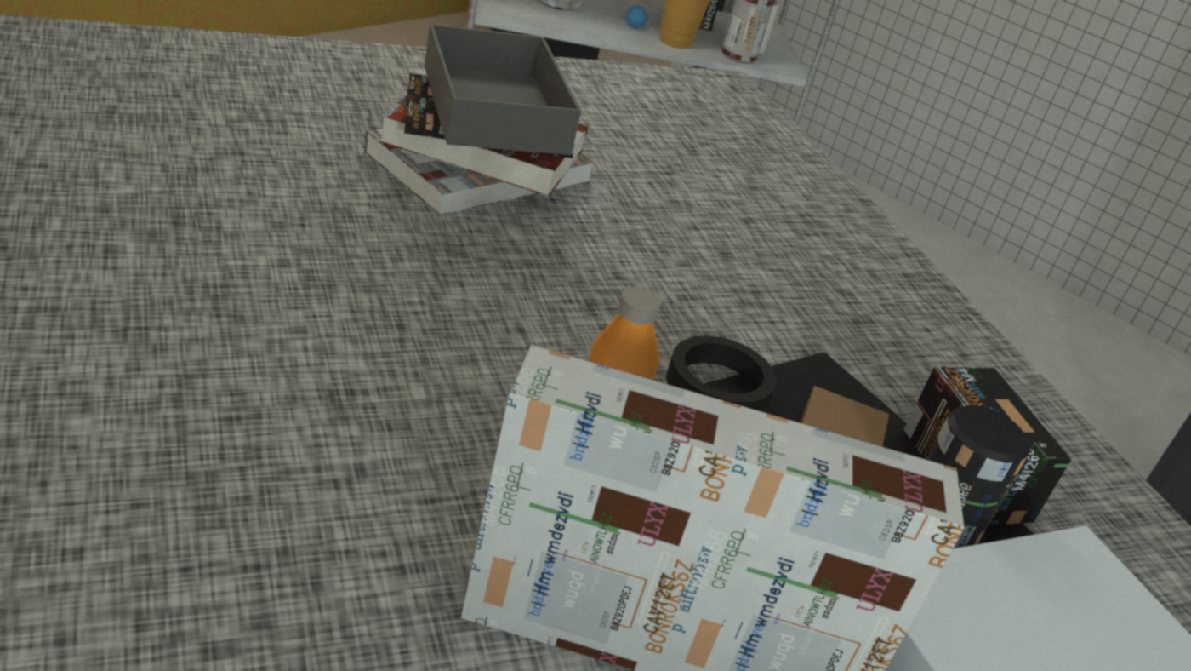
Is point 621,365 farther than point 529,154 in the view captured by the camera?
No

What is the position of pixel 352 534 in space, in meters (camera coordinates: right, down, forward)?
(-0.176, 0.144, 0.815)

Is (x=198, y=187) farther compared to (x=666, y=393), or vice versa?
(x=198, y=187)

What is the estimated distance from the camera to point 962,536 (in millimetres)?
900

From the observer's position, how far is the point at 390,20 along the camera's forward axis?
3663 millimetres

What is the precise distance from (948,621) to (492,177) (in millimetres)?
703

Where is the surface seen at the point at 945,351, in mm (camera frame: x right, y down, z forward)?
(376, 17, 1206)

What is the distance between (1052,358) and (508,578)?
7.805 feet

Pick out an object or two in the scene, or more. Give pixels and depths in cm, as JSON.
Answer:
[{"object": "box", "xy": [700, 530], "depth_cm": 68.9}, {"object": "bin", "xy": [502, 80], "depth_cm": 134.7}]

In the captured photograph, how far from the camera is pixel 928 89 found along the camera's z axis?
3207 mm

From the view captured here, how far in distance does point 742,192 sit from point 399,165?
17.27 inches

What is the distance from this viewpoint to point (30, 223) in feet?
3.418

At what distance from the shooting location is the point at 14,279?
0.970 m

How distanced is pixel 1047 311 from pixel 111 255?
2.567m

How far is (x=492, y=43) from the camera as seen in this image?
1.340 metres

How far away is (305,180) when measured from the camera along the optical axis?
121.2 cm

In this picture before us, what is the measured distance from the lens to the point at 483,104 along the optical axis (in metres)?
1.167
